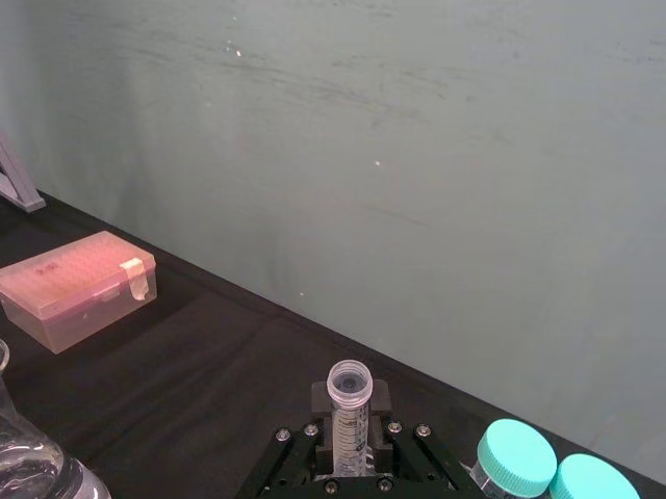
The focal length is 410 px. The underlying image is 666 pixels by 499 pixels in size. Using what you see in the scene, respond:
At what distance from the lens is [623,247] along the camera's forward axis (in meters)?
0.587

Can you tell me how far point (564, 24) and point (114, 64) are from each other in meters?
0.905

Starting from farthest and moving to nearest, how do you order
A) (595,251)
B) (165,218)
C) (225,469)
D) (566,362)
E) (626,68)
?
(165,218)
(566,362)
(595,251)
(626,68)
(225,469)

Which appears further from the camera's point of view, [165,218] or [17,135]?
[17,135]

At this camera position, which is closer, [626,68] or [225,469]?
[225,469]

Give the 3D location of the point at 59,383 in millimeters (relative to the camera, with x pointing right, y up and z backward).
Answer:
(-228, -112, -341)

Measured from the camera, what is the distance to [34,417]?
12.31 inches

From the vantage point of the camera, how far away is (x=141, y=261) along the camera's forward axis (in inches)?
16.04

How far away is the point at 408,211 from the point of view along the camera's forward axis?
73.3 cm

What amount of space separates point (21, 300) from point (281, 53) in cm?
57.0

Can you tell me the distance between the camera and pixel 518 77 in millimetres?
563

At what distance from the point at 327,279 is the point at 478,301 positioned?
1.041ft

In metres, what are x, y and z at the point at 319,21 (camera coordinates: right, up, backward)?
(-0.019, 0.376, -0.667)

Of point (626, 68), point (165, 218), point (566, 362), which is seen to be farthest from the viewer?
point (165, 218)

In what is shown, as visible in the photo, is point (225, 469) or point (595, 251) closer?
point (225, 469)

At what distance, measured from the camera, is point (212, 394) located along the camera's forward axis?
13.77 inches

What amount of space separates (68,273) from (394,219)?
0.526 metres

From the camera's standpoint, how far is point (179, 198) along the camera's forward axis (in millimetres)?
1020

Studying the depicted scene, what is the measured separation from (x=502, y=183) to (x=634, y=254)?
0.209m

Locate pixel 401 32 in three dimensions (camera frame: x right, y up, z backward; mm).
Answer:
(105, 329, -614)

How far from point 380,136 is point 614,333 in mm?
494

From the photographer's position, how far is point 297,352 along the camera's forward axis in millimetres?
401

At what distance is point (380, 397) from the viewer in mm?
146
